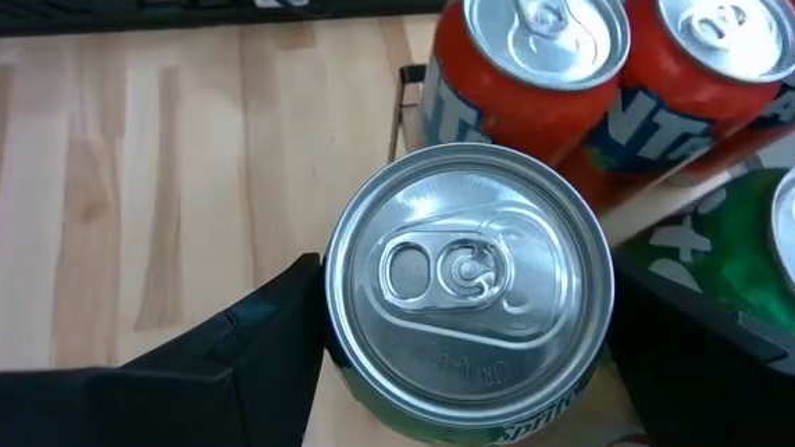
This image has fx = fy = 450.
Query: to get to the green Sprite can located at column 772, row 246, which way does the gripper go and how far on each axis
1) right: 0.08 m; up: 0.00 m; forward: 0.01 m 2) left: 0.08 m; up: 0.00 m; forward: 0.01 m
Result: 1
